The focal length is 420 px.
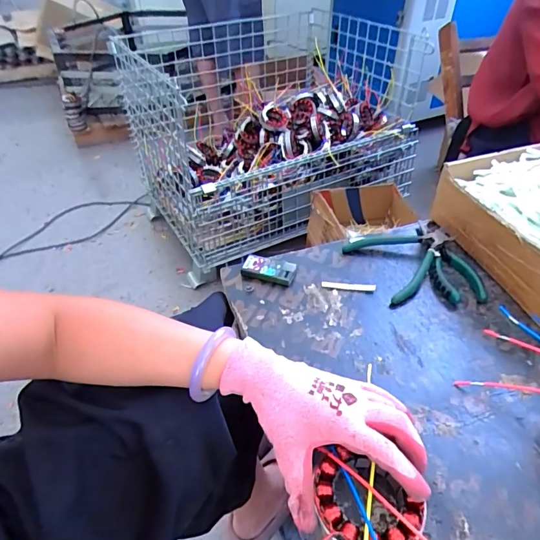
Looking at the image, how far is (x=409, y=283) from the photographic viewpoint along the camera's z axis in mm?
537

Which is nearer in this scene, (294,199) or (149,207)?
(294,199)

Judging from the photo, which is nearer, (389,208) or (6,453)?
(6,453)

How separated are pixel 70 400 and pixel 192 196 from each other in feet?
2.644

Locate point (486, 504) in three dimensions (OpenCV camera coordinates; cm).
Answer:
(18.1, 19.6, 35.5)

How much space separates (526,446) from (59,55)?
2.463 metres

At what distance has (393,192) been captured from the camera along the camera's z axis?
3.988 ft

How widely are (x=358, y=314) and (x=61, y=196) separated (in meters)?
1.765

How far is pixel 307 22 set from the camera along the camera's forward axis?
5.880ft

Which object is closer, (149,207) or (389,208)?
(389,208)

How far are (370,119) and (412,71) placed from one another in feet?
0.674

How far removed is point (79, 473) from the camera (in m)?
0.387

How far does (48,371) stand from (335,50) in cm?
172.7

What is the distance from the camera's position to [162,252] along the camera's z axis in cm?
152.6

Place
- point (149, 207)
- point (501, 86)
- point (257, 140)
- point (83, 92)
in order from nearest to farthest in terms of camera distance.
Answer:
1. point (501, 86)
2. point (257, 140)
3. point (149, 207)
4. point (83, 92)

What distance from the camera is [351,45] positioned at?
5.087 ft

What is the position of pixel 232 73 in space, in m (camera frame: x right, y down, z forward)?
(-0.155, -0.823, 1.770)

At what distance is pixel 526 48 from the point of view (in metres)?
0.835

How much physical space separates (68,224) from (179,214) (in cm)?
60.0

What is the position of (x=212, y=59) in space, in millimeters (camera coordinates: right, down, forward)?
(-207, -765, 1536)

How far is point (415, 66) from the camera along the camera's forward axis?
1328mm

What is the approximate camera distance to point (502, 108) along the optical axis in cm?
95.4

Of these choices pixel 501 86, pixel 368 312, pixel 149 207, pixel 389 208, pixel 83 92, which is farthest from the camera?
pixel 83 92
